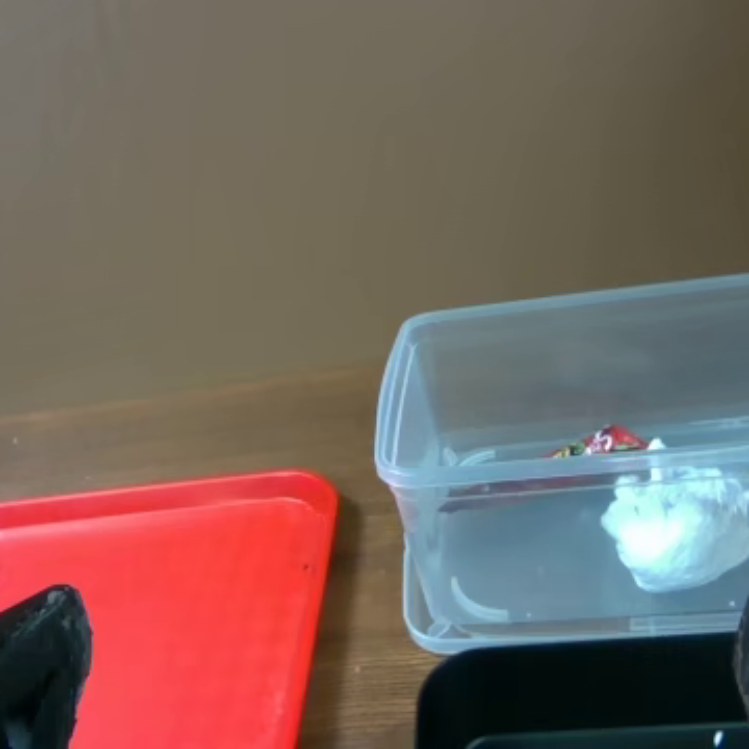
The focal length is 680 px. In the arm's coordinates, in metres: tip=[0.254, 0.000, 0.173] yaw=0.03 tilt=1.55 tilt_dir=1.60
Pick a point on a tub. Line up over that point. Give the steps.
Tub: pixel (460, 396)
Going straight down, the gripper lands: below the picture
Error right in the picture ≈ 0.010 m
Error up in the picture ≈ 0.341 m
Picture right, in the arm's axes = (cos(yaw), sin(yaw)) = (cos(0.03), sin(0.03)) = (1.000, 0.030)
Picture up, in the arm's axes = (-sin(yaw), cos(yaw)) = (-0.030, 1.000)
Move = error right * picture right + error up * picture up = 0.010 * (1.000, 0.030) + 0.341 * (-0.030, 1.000) = (0.000, 0.341) m
Target = tip + move = (0.254, 0.000) + (0.000, 0.341) = (0.254, 0.341) m
Length of the move = sqrt(0.000^2 + 0.341^2) = 0.341 m
Lined up before moving (within 0.02 m)? 0.341 >= 0.02, so no
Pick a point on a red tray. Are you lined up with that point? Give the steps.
Red tray: pixel (179, 604)
Going straight down, the gripper lands: below the picture
Error right in the picture ≈ -0.162 m
Error up in the picture ≈ 0.216 m
Picture right, in the arm's axes = (cos(yaw), sin(yaw)) = (cos(0.03), sin(0.03)) = (1.000, 0.030)
Picture up, in the arm's axes = (-sin(yaw), cos(yaw)) = (-0.030, 1.000)
Move = error right * picture right + error up * picture up = -0.162 * (1.000, 0.030) + 0.216 * (-0.030, 1.000) = (-0.168, 0.211) m
Target = tip + move = (0.254, 0.000) + (-0.168, 0.211) = (0.086, 0.211) m
Length of the move = sqrt((-0.168)^2 + 0.211^2) = 0.270 m
Lined up (within 0.02 m)? 0.270 >= 0.02, so no
